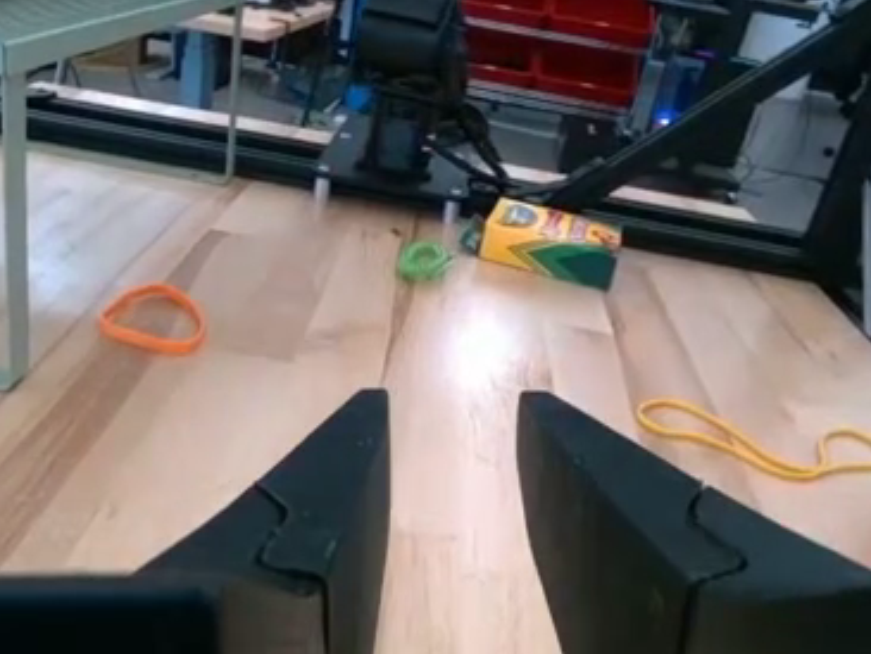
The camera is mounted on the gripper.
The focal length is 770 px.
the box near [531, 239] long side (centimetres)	10.1
